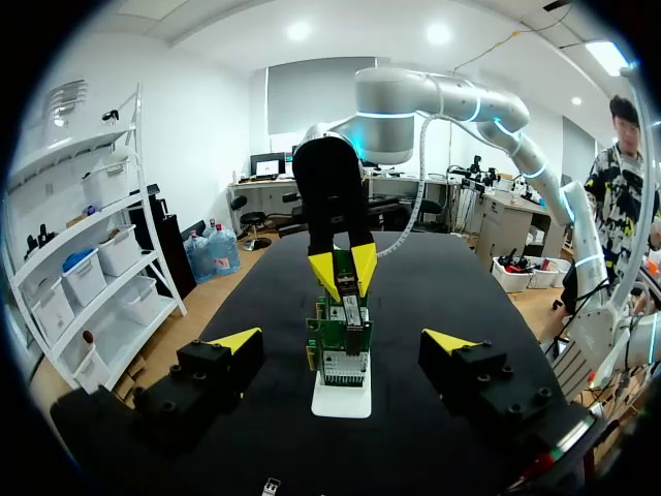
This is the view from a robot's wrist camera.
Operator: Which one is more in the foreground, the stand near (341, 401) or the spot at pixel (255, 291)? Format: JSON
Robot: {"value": "stand near (341, 401)"}
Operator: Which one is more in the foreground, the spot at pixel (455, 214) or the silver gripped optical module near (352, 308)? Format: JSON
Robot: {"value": "silver gripped optical module near (352, 308)"}
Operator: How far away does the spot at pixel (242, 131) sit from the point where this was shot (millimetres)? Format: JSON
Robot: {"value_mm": 2598}
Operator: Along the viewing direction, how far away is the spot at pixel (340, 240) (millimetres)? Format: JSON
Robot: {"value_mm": 748}
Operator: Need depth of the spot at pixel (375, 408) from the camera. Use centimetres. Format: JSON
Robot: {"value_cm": 23.7}
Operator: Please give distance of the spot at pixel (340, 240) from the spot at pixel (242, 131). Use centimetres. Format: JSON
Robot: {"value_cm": 291.8}
